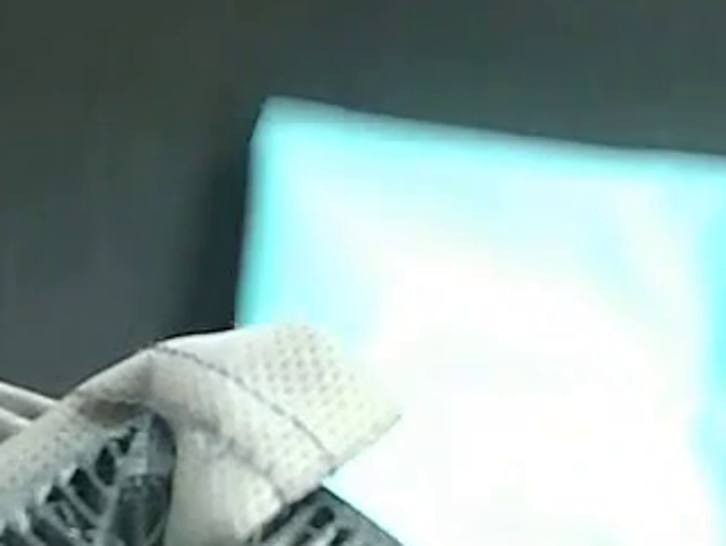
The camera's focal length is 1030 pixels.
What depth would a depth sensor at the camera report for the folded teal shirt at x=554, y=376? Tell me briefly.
Somewhere near 30.3 cm.

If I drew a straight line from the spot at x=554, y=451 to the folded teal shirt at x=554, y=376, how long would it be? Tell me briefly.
Looks like 2.2 cm.

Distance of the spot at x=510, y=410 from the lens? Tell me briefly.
Roughly 29.5 cm.

